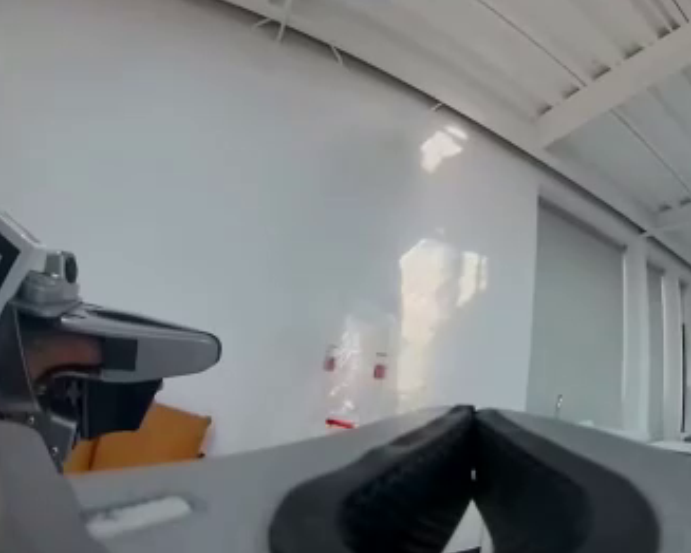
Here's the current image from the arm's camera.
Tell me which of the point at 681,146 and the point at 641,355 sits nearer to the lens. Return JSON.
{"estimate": "point at 681,146"}
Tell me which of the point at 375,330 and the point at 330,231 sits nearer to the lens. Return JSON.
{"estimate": "point at 375,330"}
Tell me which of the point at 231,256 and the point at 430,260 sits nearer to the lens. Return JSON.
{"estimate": "point at 231,256"}
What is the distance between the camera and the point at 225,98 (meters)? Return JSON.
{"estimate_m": 1.54}
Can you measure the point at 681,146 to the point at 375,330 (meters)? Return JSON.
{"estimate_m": 2.52}
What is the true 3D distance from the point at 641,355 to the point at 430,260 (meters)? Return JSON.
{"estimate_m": 2.44}
